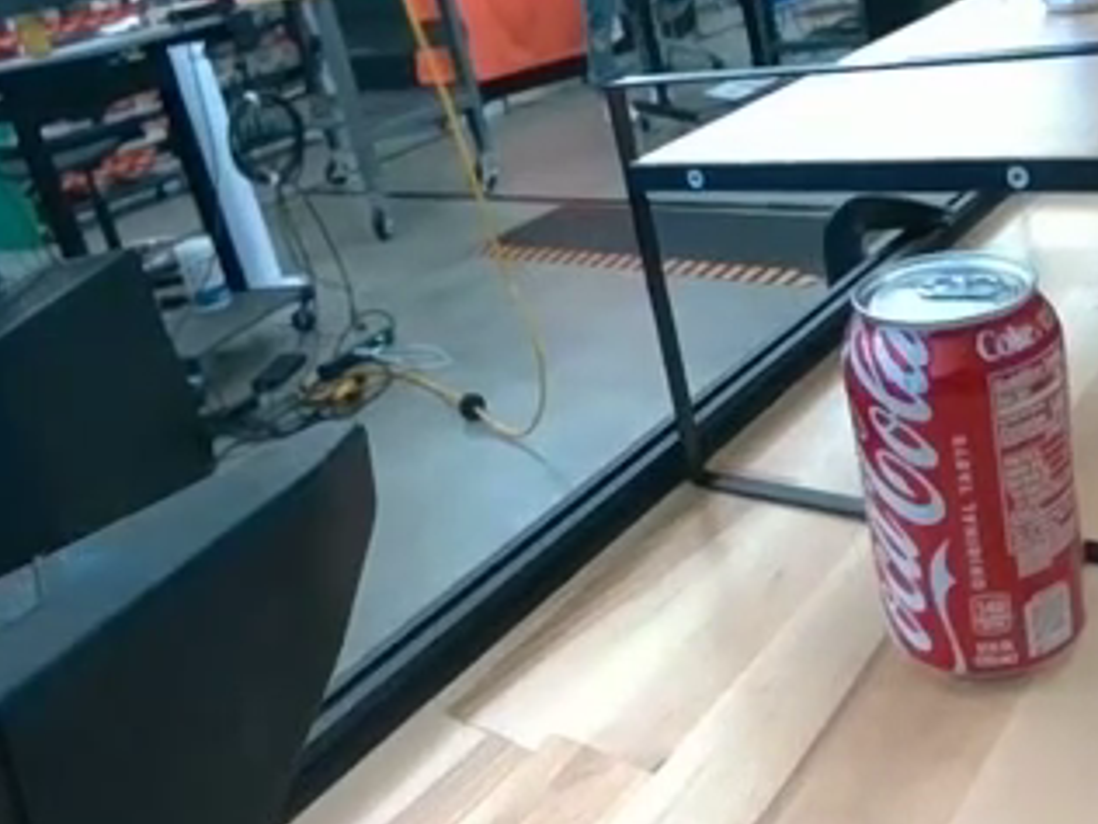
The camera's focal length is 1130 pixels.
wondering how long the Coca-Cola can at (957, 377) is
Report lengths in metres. 0.127
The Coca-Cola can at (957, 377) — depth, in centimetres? 31.0
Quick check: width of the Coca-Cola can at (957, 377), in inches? 2.4
